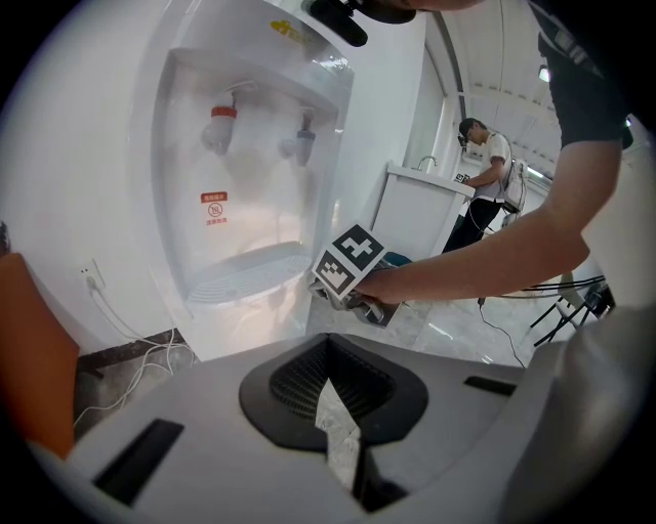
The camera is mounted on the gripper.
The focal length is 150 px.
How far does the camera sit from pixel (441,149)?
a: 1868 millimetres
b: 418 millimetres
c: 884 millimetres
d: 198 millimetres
a
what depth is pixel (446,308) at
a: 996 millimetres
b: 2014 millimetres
a
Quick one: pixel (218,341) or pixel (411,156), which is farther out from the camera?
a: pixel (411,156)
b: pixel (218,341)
a
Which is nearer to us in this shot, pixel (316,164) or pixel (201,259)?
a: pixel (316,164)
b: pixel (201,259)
b
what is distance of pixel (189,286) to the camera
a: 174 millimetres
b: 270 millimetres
a
